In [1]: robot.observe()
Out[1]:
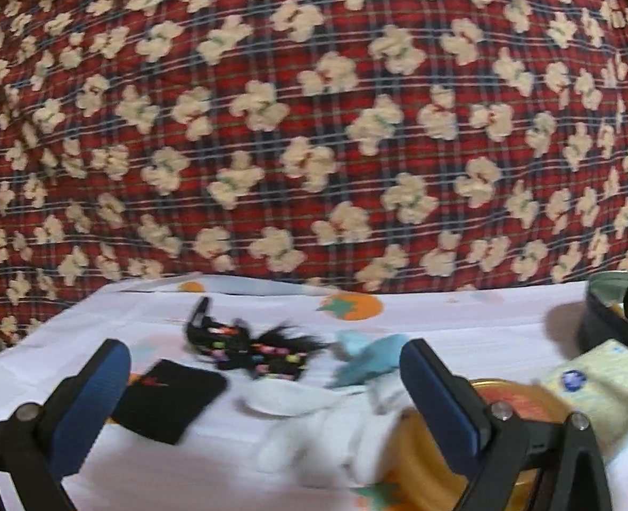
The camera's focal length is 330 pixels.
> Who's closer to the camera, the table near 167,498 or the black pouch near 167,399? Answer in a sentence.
In this photo, of the table near 167,498 and the black pouch near 167,399, the one closer to the camera is the table.
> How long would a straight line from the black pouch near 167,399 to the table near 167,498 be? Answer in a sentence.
The Euclidean distance from the black pouch near 167,399 to the table near 167,498 measures 9.6 cm.
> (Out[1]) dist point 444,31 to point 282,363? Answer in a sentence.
Point 444,31 and point 282,363 are 46.9 cm apart.
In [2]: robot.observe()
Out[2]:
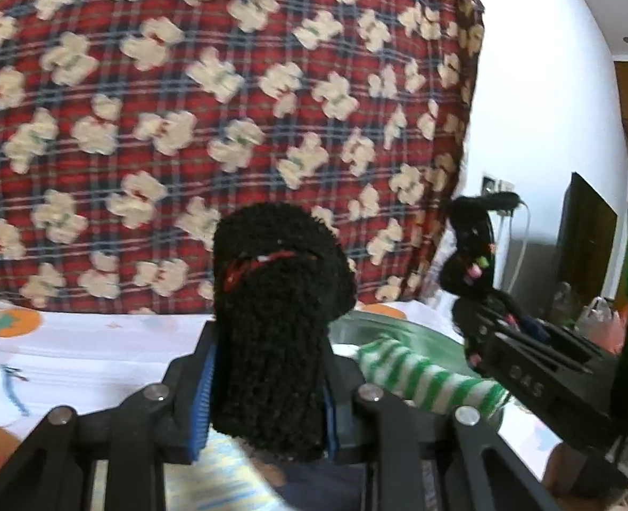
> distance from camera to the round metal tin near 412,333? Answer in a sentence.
The z-distance from the camera to the round metal tin near 412,333 is 39.5 cm.
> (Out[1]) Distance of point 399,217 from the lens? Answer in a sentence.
The estimated depth of point 399,217 from the camera is 44.2 cm.
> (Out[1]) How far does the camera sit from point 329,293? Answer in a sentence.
The z-distance from the camera to point 329,293 is 49.3 cm.
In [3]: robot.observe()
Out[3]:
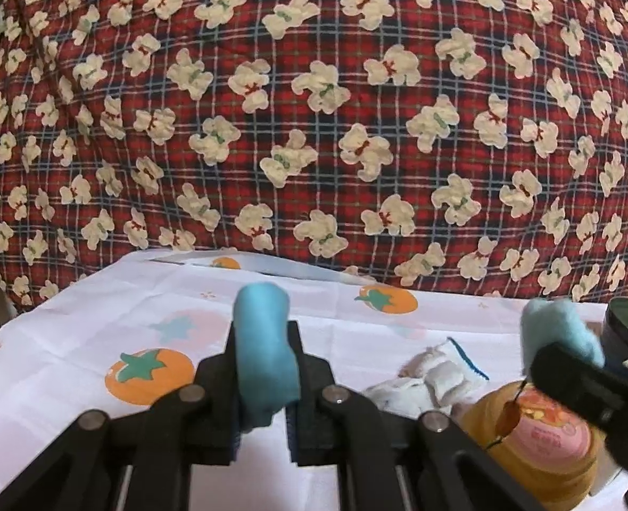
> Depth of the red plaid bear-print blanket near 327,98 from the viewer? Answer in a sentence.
By my estimate, the red plaid bear-print blanket near 327,98 is 39.2 cm from the camera.
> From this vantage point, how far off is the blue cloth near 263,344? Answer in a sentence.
From the lens, the blue cloth near 263,344 is about 8.0 cm away.
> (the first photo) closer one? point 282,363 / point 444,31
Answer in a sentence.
Out of point 282,363 and point 444,31, closest to the camera is point 282,363.
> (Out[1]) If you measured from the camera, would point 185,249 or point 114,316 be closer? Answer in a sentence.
Between point 114,316 and point 185,249, the nearer to the camera turns out to be point 114,316.
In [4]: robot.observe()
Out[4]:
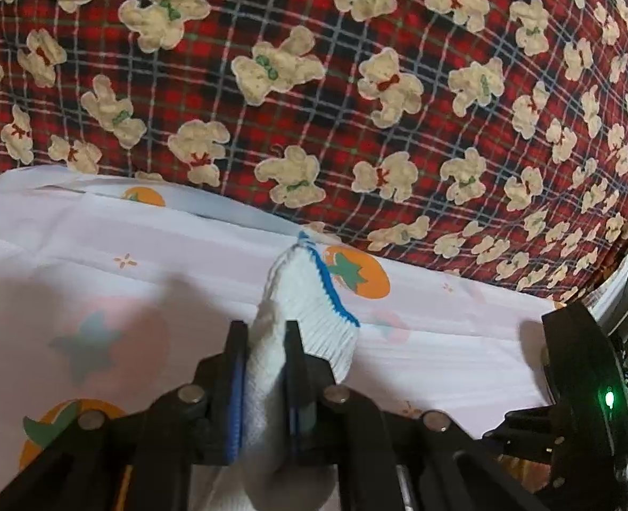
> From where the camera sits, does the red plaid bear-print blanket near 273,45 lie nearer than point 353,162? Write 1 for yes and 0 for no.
1
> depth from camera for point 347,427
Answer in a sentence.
The distance from the camera to point 347,427 is 6.9 cm.
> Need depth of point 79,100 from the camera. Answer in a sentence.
The range from the camera to point 79,100 is 22.9 cm.
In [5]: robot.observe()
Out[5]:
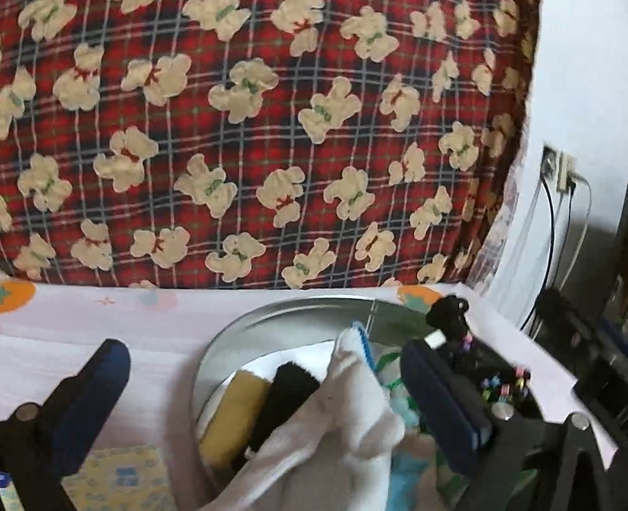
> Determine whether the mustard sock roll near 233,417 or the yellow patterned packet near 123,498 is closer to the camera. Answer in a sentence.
Between the yellow patterned packet near 123,498 and the mustard sock roll near 233,417, the nearer to the camera turns out to be the yellow patterned packet.
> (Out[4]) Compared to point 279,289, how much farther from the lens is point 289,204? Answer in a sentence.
From the camera, point 289,204 is more distant than point 279,289 by 20.0 cm.
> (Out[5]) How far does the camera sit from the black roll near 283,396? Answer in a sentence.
The black roll near 283,396 appears at a camera distance of 18.7 cm.
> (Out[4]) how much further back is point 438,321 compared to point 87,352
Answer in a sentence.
The distance from the camera to point 438,321 exceeds that to point 87,352 by 19.7 cm.
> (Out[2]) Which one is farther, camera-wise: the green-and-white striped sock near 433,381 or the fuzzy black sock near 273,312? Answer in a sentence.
In terms of distance to the camera, between the green-and-white striped sock near 433,381 and the fuzzy black sock near 273,312 the larger belongs to the green-and-white striped sock.
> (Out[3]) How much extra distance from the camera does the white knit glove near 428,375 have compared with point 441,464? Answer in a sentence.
The depth of the white knit glove near 428,375 minus the depth of point 441,464 comes out to 18.2 cm.
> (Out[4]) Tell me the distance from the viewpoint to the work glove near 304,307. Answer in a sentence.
The camera is separated from the work glove near 304,307 by 14.7 cm.
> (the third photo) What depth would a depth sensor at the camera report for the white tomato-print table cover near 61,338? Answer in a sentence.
Seen from the camera, the white tomato-print table cover near 61,338 lies at a depth of 25.4 cm.
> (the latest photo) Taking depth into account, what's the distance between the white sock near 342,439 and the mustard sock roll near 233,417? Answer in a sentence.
The 3D distance between the white sock near 342,439 and the mustard sock roll near 233,417 comes to 7.9 cm.
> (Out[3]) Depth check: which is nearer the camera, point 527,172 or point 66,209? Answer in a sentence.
Measured from the camera, the closer of point 527,172 and point 66,209 is point 527,172.
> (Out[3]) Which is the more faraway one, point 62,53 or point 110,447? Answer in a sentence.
Of point 62,53 and point 110,447, the more distant from the viewpoint is point 62,53.
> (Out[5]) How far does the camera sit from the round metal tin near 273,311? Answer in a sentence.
The round metal tin near 273,311 sits 29.5 cm from the camera.
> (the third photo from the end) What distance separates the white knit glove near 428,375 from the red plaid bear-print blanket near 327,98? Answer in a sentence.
The straight-line distance between the white knit glove near 428,375 and the red plaid bear-print blanket near 327,98 is 34.3 cm.
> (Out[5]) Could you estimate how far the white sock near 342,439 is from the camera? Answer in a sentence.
The distance from the camera to the white sock near 342,439 is 12.4 cm.
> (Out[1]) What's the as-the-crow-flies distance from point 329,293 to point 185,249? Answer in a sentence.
A string stretched from point 329,293 to point 185,249 would measure 23.4 cm.
